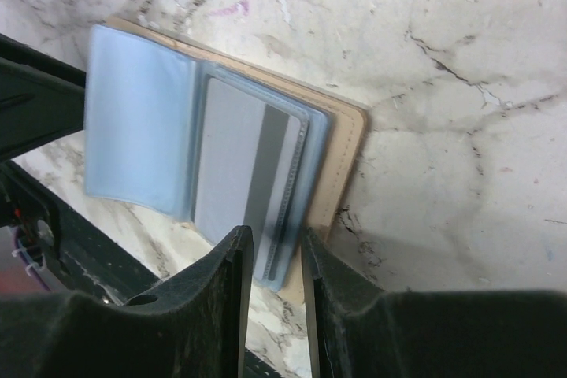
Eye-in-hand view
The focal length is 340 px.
Is the card holder at x=205, y=145 further left than the gripper is? Answer yes or no.
Yes.
how much further does the gripper need to advance to be level with the card holder at x=205, y=145
4.5 centimetres.
